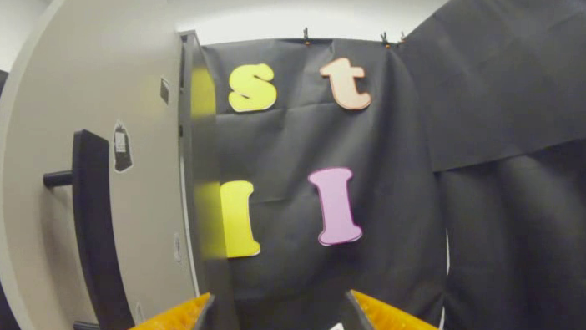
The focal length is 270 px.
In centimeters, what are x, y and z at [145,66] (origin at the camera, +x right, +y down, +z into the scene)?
(-18.5, -15.1, 28.8)

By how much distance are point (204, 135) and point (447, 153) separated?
32.24 inches

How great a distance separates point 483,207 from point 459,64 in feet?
1.859

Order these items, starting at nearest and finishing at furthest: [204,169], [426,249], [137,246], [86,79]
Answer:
[86,79] < [137,246] < [204,169] < [426,249]

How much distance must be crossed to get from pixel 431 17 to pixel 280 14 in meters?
0.768

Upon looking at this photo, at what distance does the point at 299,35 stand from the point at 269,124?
58.1 centimetres

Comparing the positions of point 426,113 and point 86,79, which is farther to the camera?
point 426,113

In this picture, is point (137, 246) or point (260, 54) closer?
point (137, 246)

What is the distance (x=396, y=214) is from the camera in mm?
915

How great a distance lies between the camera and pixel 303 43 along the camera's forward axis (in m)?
1.159

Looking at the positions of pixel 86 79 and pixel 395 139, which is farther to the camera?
pixel 395 139

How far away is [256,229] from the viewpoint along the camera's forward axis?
911mm

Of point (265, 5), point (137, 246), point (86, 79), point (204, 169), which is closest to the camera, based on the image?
point (86, 79)

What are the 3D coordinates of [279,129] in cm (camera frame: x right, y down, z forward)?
(-5.2, -15.8, 102.4)

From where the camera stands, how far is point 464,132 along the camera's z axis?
78.8cm

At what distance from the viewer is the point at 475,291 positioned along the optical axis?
2.226 ft

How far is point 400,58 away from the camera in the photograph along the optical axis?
1.087 metres

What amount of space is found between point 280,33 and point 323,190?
0.890 meters

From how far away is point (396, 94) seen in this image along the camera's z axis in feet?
3.421

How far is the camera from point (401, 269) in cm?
86.6

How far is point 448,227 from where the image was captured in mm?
858

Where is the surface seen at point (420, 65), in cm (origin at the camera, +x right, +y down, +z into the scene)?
(53.8, -48.9, 97.7)

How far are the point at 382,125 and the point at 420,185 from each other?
29.7cm
